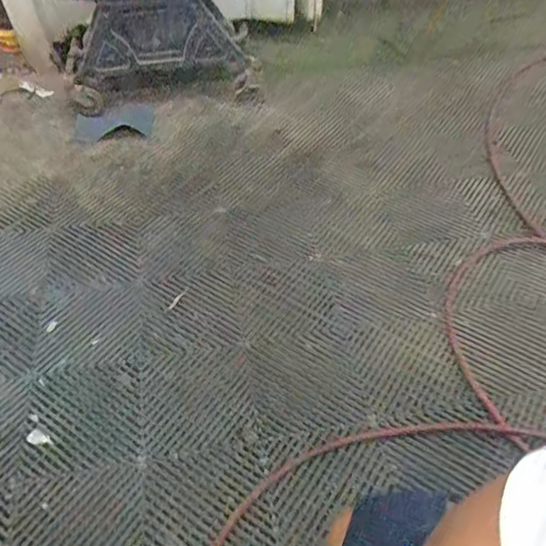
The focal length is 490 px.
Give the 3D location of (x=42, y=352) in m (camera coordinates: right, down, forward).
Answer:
(-0.467, 0.163, 0.984)

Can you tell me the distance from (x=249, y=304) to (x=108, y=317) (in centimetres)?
30.4

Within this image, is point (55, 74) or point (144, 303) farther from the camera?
point (55, 74)

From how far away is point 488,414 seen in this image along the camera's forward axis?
2.887 feet

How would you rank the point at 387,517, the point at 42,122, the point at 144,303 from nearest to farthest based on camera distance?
the point at 387,517 → the point at 144,303 → the point at 42,122

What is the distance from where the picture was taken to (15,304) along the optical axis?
1079 mm

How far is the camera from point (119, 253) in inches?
45.98

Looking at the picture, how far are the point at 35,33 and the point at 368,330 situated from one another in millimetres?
1392

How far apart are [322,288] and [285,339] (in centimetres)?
15.9

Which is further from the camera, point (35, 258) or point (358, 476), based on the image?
point (35, 258)

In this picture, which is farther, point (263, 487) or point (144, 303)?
point (144, 303)

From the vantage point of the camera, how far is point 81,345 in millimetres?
1000

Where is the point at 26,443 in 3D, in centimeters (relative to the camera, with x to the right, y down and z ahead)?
(-43.1, 29.9, 83.8)

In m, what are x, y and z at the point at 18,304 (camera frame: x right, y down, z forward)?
(-0.560, 0.073, 1.081)

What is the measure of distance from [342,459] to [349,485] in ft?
0.144

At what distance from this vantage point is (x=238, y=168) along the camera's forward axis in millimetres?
1263

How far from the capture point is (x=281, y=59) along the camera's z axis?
1436mm

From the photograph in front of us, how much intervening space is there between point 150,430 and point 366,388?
42.7 centimetres

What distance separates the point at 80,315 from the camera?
1.054m

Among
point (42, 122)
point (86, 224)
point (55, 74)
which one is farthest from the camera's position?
point (55, 74)

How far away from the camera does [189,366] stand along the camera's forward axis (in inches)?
37.89

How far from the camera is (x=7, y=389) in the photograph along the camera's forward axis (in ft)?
2.981

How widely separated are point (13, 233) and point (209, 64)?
2.409 ft
